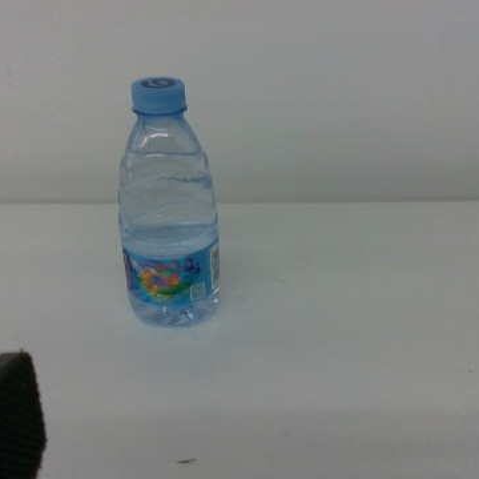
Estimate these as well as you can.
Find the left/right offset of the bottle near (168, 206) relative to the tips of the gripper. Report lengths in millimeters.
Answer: That's 57 mm left.
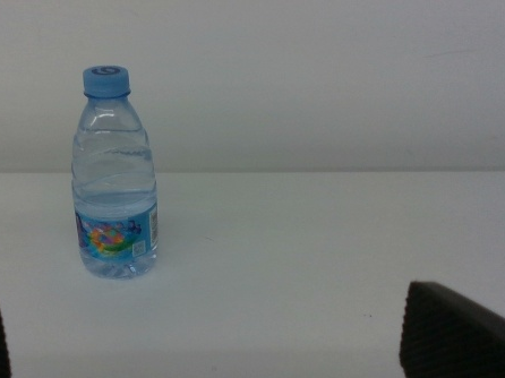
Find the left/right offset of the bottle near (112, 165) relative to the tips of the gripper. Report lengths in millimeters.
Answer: That's 58 mm left.
